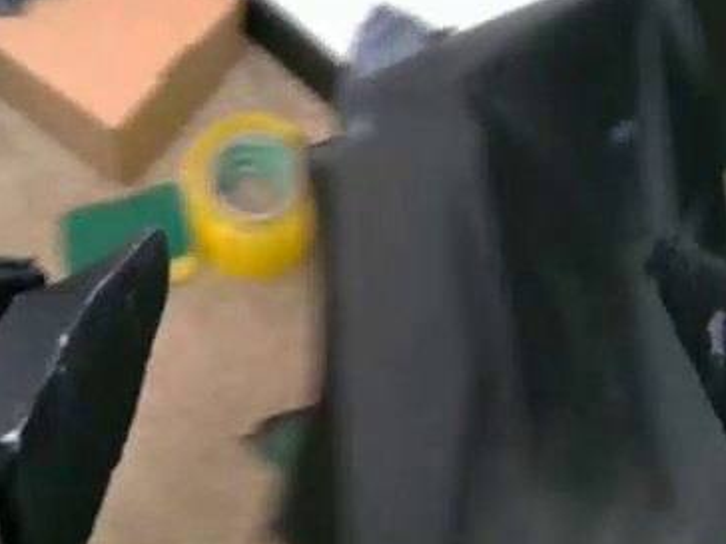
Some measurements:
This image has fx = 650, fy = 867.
What is the true 3D distance from point 192,313 to point 32,178? Roughly is fine. 0.19 m
depth from camera for point 192,313
Roughly is fine. 0.52 m
Find the distance between point 290,82 and point 180,64. Roughly is fine. 0.11 m
What distance is point 294,297 from the camera at? Roughly is fine. 0.54 m
If I'm looking through this camera, how far away is point 32,178? Roughly is fine. 0.58 m
Who's closer to the camera, point 290,82 or point 102,112? point 102,112
How far away from the viewer does point 180,64 sit? Roughly is fine. 0.59 m
